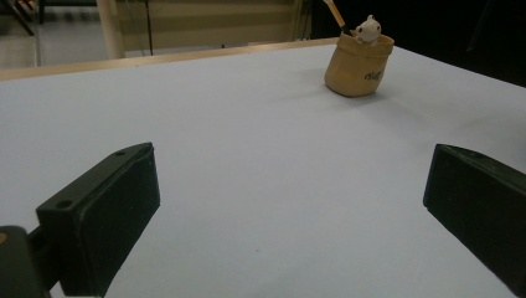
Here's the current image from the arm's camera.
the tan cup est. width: 7.4 centimetres
